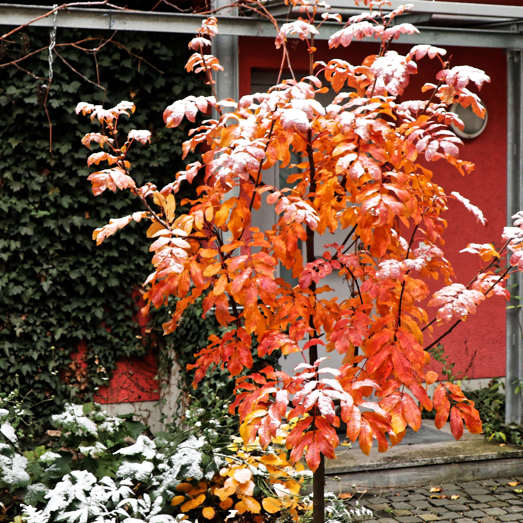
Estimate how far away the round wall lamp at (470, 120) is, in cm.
590.6
